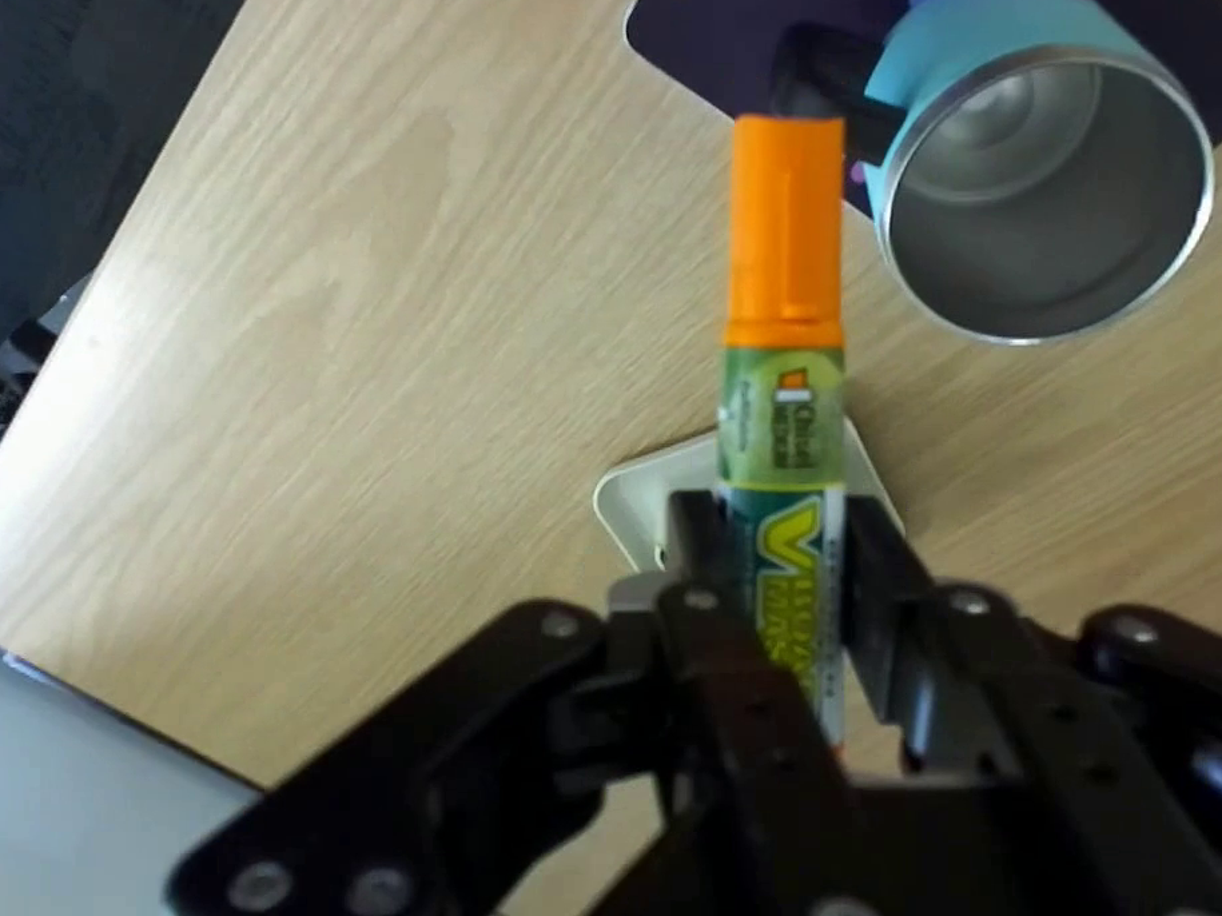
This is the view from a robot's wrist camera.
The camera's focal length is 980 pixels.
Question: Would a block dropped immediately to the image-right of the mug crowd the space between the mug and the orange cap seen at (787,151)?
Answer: No.

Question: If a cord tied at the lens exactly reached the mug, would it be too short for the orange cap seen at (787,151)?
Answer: No.

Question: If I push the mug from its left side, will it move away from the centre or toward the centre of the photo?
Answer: Away from the centre.

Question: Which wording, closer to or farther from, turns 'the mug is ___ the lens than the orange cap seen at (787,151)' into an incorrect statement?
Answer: Closer to.

